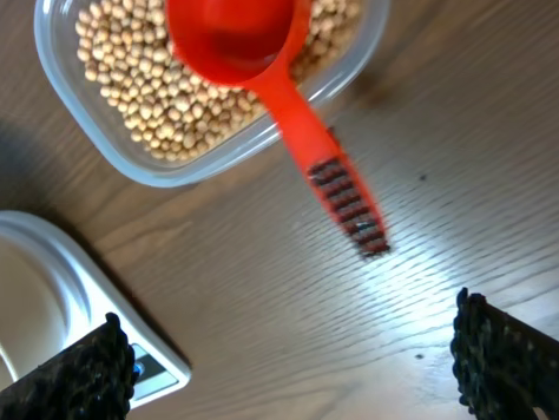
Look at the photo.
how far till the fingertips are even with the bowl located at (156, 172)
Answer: 11.6 centimeters
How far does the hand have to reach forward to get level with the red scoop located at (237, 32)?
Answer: 12.6 centimeters
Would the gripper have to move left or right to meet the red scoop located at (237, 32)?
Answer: left
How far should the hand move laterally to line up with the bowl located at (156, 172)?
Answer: 6.5 centimeters to the left
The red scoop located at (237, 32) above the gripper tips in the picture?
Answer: yes
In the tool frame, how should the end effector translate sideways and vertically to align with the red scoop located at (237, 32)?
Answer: 2.0 centimeters to the left; 7.1 centimeters up
